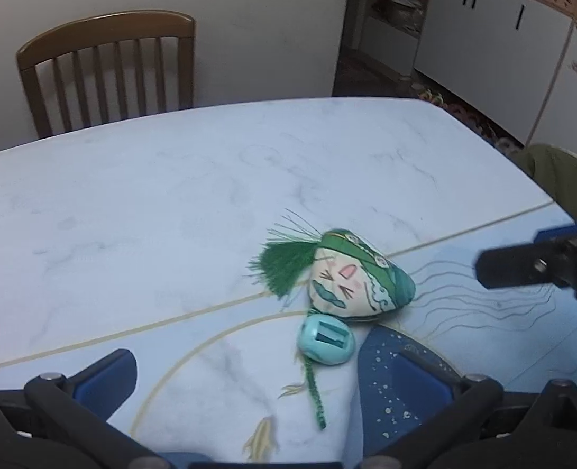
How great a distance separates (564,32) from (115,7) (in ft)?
6.400

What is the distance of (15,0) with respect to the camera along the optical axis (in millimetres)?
687

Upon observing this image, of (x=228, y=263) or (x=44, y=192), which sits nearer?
(x=228, y=263)

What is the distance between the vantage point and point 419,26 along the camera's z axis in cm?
231.8

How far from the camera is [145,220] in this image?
0.332 meters

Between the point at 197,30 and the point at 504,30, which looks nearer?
the point at 197,30

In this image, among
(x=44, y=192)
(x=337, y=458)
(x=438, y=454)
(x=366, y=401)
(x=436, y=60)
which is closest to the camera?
(x=438, y=454)

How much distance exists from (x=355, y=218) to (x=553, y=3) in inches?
84.32

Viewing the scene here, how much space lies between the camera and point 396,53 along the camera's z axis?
256.5 cm

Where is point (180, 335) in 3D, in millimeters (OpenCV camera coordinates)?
(-74, 69, 257)

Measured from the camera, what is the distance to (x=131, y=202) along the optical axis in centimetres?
34.8

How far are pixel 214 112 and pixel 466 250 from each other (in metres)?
0.341

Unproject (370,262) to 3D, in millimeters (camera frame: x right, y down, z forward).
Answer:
(57, 19, 269)

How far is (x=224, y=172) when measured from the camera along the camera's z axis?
1.292 feet

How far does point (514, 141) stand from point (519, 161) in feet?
5.784

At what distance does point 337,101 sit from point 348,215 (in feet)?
0.821

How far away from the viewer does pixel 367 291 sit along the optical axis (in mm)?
260

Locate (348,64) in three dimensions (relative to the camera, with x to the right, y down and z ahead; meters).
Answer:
(0.461, -1.293, 2.780)

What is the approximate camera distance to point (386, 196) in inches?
15.58

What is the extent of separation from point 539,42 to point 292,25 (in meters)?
1.402

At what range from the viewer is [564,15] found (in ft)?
4.498

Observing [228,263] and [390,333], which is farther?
[228,263]

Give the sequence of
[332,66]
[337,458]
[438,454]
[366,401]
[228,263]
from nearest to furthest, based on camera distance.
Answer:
[438,454], [337,458], [366,401], [228,263], [332,66]
